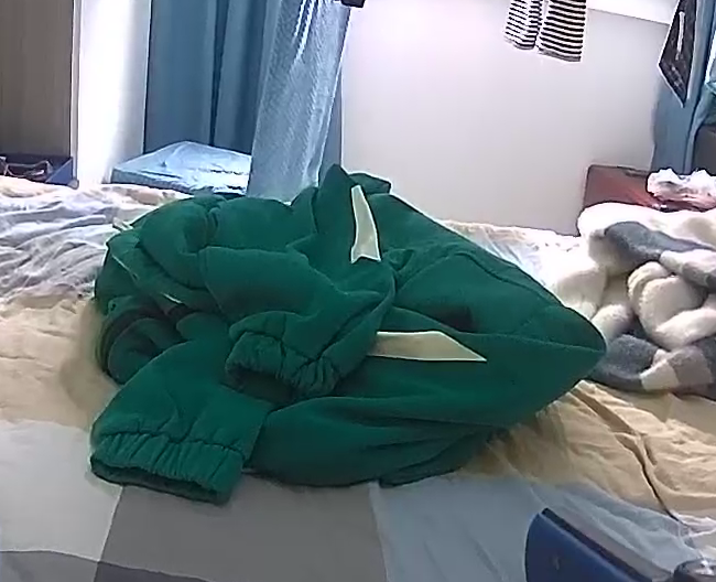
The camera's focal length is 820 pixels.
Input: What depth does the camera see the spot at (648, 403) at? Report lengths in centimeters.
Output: 79.6 cm
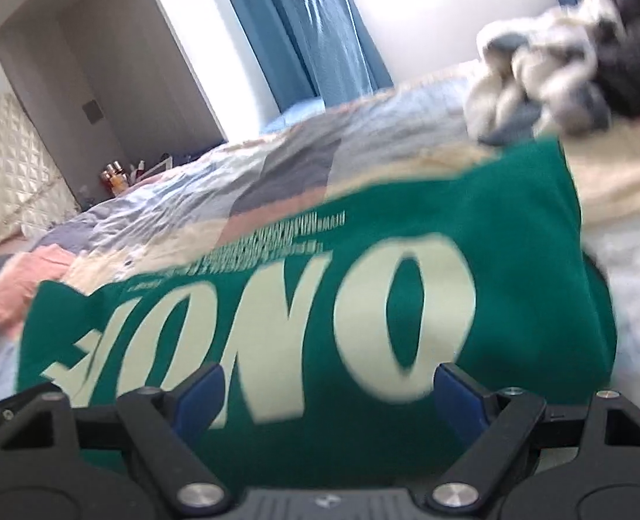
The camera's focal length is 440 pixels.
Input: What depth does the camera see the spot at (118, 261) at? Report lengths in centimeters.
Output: 76.1 cm
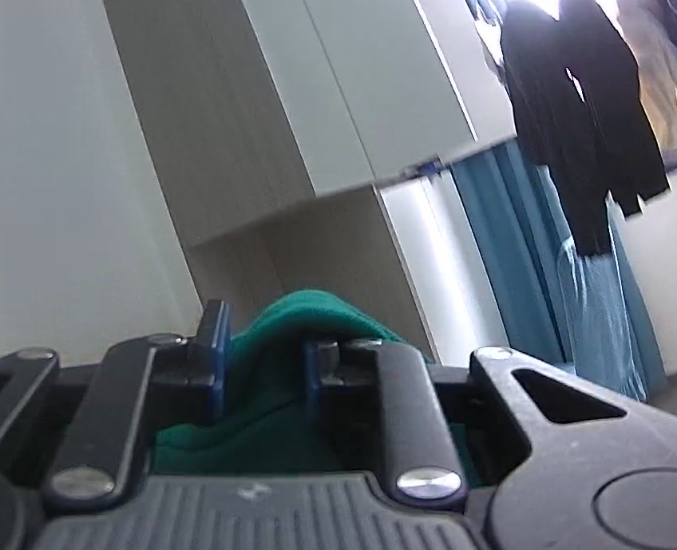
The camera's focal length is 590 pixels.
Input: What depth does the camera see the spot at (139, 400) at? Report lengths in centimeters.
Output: 7.7 cm
